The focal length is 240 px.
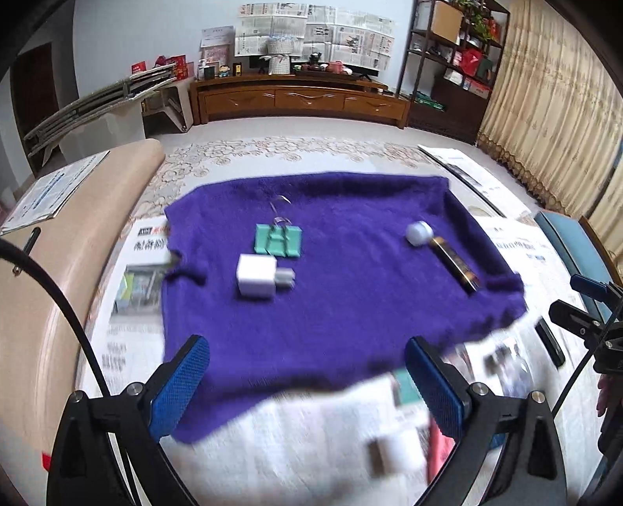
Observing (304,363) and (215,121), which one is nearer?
(304,363)

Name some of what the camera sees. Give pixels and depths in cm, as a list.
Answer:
- purple cloth (334, 280): 21.6 cm
- small grey-white cap (419, 233): 24.5 cm
- white charger plug (258, 277): 18.0 cm
- green binder clip (278, 241): 22.5 cm
- dark brown-and-gold bar (457, 264): 23.3 cm

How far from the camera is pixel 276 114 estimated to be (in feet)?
5.709

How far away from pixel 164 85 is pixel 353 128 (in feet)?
5.024

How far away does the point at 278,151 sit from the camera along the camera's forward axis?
0.393 m

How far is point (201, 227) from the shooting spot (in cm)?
21.7

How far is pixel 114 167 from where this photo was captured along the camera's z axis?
272 mm

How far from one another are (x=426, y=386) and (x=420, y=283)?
0.159m

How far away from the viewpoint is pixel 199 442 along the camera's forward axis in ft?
0.380

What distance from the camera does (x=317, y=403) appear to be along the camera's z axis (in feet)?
0.485

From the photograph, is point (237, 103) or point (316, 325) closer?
point (316, 325)

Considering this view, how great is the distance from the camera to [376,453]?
12.2 cm

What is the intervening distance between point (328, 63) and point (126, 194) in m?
1.985

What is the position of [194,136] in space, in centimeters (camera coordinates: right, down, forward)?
(-85.5, -87.8, 148.2)

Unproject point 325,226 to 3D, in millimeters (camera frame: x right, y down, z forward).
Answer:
(15, -29, 263)

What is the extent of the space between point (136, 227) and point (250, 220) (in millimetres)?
158

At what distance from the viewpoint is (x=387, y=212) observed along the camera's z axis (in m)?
0.294

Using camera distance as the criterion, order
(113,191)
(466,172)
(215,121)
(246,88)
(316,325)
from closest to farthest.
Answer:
(316,325)
(113,191)
(466,172)
(246,88)
(215,121)
